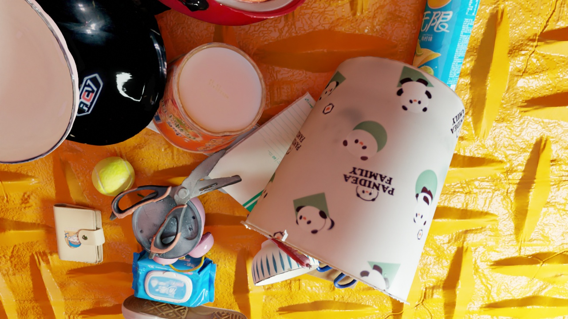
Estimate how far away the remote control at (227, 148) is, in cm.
67.0
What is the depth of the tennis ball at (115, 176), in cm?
66.6
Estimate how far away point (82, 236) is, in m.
0.73
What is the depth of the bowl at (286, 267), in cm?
70.6
